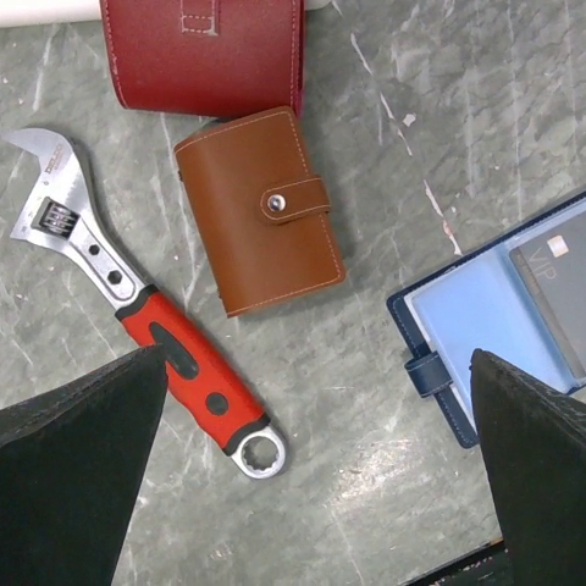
**Question:** Would swinging the camera left bring the navy blue folding card holder at (560, 298) closer to the middle of the image?
**Answer:** No.

**Question:** If you guide a person facing the camera toward the dark red leather wallet at (204, 54) by clock directions, with 12 straight ahead, is it closer to 3 o'clock or 9 o'clock?
**Answer:** 3 o'clock.

**Question:** Suppose the image is rotated so its left edge becomes the top edge. Would the red-handled adjustable wrench at (56, 225) be above or below the grey card at (570, 265)?
**Answer:** Above.

**Question:** Which half of the photo could be discarded by mistake without losing the navy blue folding card holder at (560, 298), right or left?
**Answer:** Left.

**Question:** Which way would a fan aimed from the brown leather snap wallet at (258, 198) at the grey card at (570, 265) push the air, right or left as seen by the camera?
**Answer:** Right.

